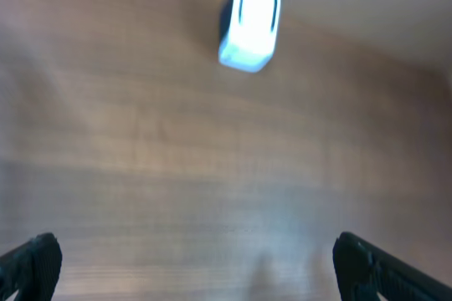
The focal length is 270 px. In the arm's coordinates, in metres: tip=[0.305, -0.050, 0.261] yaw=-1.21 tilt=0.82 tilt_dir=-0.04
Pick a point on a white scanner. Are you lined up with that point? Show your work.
White scanner: at (250, 16)
Going straight down, the gripper lands at: (111, 234)
Offset right in the image ~ 0.176 m
Offset up in the image ~ 0.341 m
Image right, in the arm's axes = (cos(yaw), sin(yaw)) = (cos(-1.21), sin(-1.21)) = (0.353, -0.936)
Image up, in the arm's axes = (-sin(yaw), cos(yaw)) = (0.936, 0.353)
Move = offset right * image right + offset up * image up = 0.176 * (0.353, -0.936) + 0.341 * (0.936, 0.353) = (0.381, -0.044) m
Goal = tip + move = (0.305, -0.050) + (0.381, -0.044) = (0.686, -0.094) m
Distance to move = sqrt(0.381**2 + (-0.044)**2) = 0.384 m
Lined up (within 0.02 m)? 0.384 >= 0.02, so no
